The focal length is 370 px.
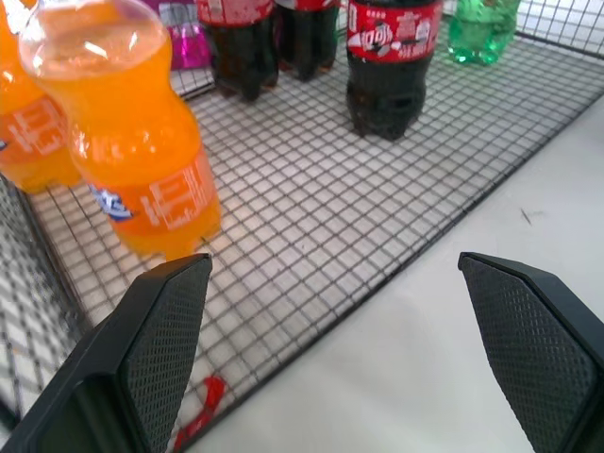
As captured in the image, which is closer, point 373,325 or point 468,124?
point 373,325

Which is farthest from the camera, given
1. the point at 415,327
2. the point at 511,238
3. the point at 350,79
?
the point at 350,79

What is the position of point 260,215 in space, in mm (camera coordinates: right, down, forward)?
(-27, -8, 246)

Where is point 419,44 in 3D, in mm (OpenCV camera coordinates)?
(76, -118, 237)

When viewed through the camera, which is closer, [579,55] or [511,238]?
[511,238]

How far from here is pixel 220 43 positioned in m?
0.292

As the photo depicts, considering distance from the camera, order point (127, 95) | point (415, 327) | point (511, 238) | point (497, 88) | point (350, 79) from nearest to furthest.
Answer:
1. point (127, 95)
2. point (415, 327)
3. point (511, 238)
4. point (350, 79)
5. point (497, 88)

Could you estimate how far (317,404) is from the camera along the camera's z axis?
166 mm

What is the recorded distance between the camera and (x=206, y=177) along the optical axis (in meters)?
0.202

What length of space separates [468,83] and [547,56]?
0.340ft

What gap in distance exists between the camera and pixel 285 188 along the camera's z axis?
0.262 meters

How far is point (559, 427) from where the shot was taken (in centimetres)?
6.6

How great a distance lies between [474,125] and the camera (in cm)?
30.1

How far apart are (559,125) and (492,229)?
14.0cm

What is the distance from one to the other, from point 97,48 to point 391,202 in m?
0.182

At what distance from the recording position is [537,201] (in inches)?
9.45

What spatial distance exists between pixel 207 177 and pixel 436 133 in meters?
0.190

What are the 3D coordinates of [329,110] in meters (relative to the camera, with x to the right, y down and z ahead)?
(0.025, -0.102, 0.324)

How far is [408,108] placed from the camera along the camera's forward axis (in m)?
0.272

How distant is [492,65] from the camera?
0.366 m

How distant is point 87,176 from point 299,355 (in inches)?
5.20

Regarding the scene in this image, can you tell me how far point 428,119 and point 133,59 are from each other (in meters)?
0.239
